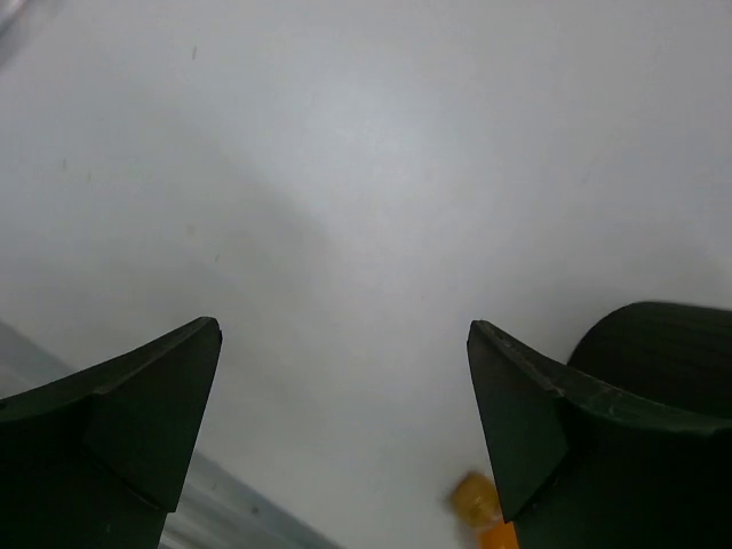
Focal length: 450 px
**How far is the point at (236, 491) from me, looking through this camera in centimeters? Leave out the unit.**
37.3

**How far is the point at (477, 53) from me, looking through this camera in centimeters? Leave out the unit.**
35.3

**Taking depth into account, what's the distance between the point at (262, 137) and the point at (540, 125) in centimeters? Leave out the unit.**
22.8

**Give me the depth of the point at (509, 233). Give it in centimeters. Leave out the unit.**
38.0

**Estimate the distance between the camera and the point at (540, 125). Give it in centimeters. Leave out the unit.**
37.2

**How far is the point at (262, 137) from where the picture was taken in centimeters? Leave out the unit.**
33.1

